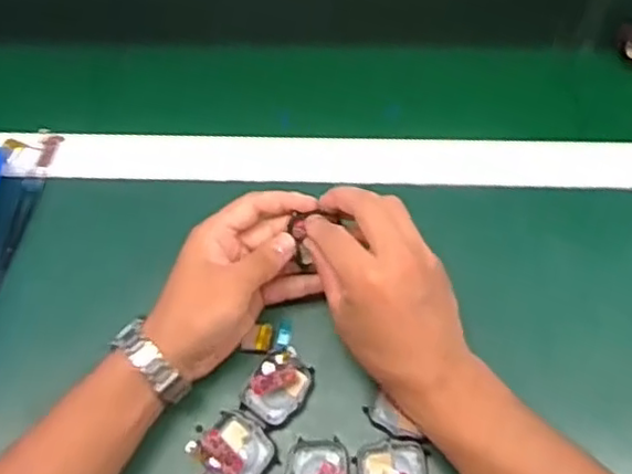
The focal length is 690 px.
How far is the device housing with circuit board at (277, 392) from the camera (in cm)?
46.3
